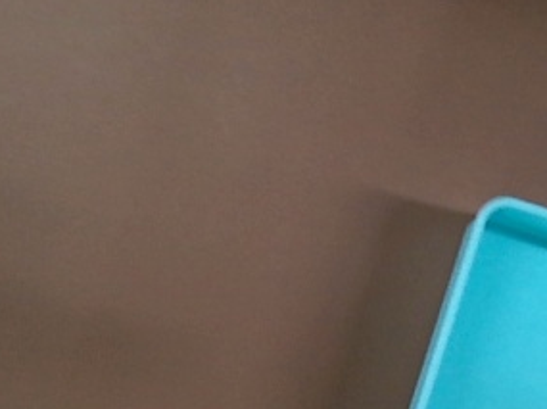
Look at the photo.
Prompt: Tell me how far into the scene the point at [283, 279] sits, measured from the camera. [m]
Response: 0.46

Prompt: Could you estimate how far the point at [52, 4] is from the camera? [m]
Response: 0.48

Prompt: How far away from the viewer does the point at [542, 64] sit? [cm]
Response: 44

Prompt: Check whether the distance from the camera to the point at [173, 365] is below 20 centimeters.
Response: no

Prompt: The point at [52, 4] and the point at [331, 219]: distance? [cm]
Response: 21

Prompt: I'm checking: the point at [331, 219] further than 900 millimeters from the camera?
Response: no

